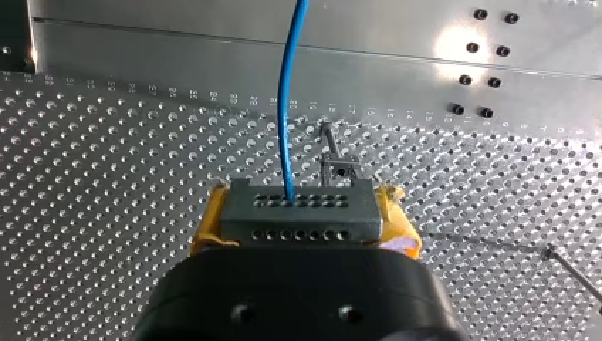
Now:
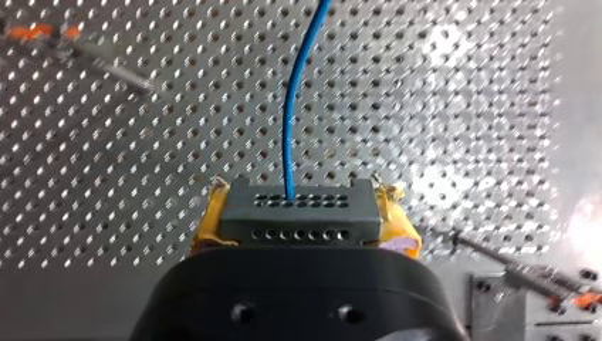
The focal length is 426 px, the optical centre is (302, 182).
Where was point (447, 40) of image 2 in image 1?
out of view
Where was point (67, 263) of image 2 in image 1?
out of view
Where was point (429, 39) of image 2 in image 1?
out of view
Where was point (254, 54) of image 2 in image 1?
out of view
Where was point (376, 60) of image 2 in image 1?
out of view
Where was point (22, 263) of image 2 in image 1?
out of view
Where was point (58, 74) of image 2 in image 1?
out of view
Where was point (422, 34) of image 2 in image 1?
out of view
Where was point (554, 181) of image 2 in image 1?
out of view
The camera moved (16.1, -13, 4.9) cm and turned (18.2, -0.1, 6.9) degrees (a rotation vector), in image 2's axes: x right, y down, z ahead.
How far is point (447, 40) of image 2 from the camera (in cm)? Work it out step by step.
Match in image 1: out of view, so can't triangulate
Depth by eye ≈ 38.1 cm
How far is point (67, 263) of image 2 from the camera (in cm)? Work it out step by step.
Match in image 1: out of view, so can't triangulate
Depth by eye ≈ 37.8 cm
